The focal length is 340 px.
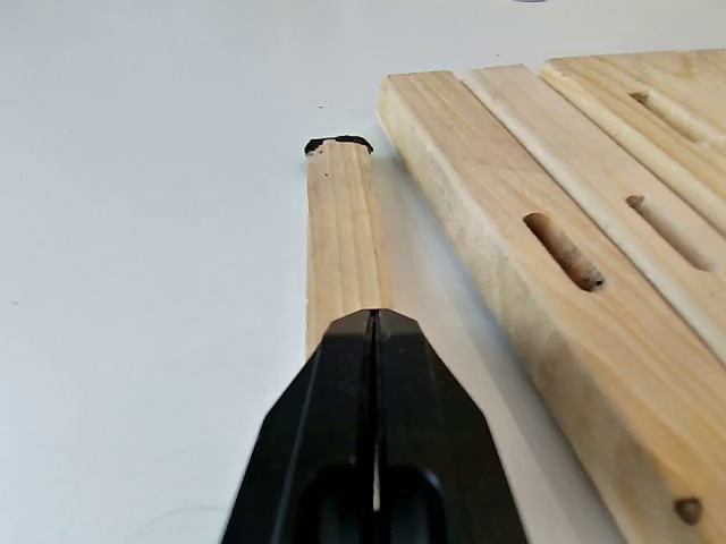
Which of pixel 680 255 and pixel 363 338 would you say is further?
pixel 680 255

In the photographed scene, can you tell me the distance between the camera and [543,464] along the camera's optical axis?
0.088m

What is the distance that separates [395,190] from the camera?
0.481 ft

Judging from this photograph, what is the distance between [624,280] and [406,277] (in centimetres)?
6.2

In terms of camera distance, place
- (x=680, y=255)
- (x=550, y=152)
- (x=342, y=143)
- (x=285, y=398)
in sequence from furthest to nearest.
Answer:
1. (x=342, y=143)
2. (x=550, y=152)
3. (x=680, y=255)
4. (x=285, y=398)

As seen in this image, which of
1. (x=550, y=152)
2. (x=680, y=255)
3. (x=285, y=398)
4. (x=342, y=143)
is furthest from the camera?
(x=342, y=143)

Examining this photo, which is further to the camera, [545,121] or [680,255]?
[545,121]

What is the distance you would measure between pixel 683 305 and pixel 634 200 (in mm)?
39

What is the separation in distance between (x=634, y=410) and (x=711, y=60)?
201 millimetres

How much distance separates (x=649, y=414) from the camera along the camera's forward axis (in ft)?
0.236

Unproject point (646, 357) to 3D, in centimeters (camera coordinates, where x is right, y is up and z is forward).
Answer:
(6.3, -1.4, 7.9)

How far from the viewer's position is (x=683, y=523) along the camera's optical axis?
0.207ft

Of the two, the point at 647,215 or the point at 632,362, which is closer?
the point at 632,362

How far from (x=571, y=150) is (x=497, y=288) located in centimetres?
6.0

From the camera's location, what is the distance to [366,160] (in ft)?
0.452

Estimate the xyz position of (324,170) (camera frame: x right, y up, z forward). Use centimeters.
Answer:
(-1.8, 4.9, 13.3)

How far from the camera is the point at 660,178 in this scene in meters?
0.114

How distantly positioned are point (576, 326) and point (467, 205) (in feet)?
0.157

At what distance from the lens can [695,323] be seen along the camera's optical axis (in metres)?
0.084

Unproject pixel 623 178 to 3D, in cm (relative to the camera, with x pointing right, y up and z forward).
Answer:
(8.2, 3.8, 11.1)

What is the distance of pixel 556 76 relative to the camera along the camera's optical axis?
0.147 m

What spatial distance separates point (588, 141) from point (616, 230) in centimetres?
4.3

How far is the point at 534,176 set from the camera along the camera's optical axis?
0.376 ft
